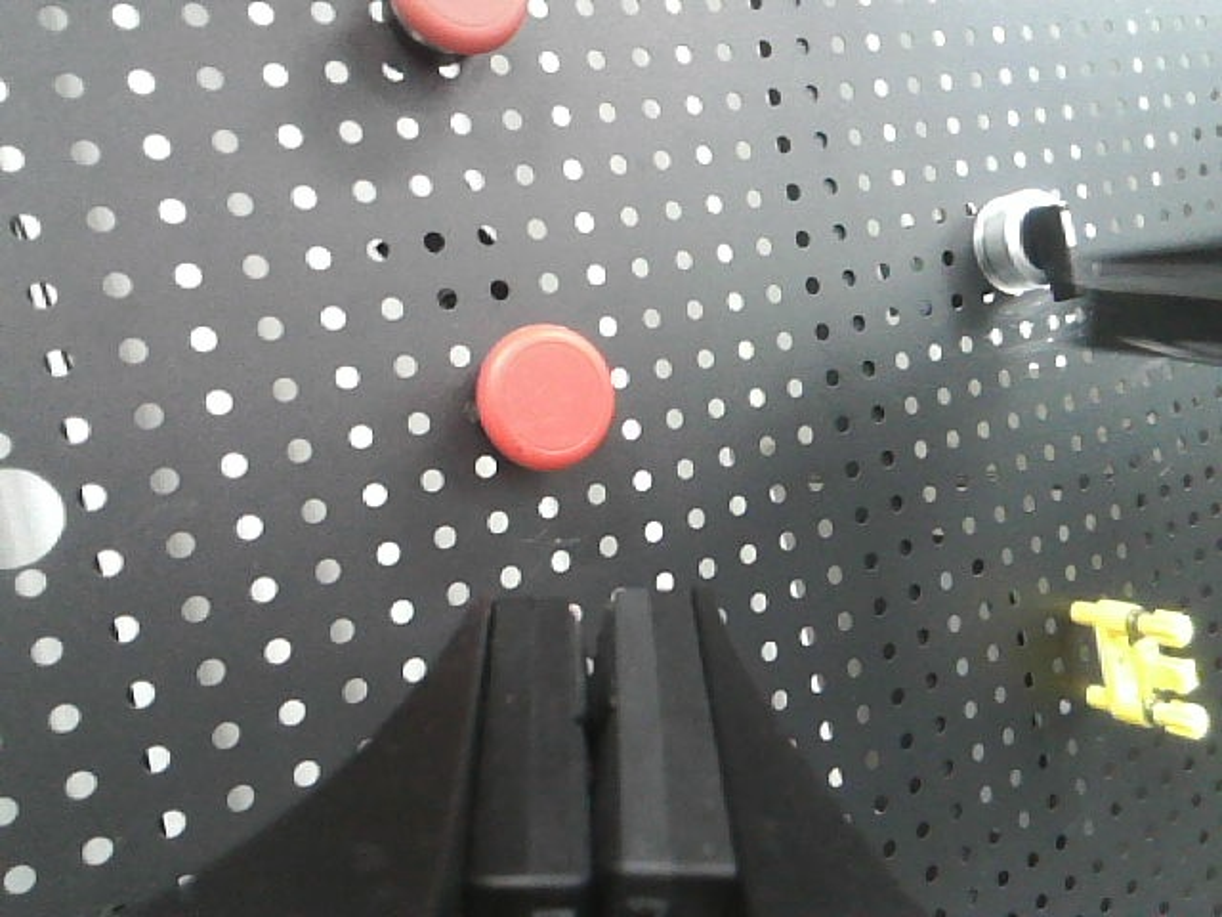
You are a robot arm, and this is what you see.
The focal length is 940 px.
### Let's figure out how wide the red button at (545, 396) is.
3.7 cm.

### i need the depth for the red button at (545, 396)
24.8 cm.

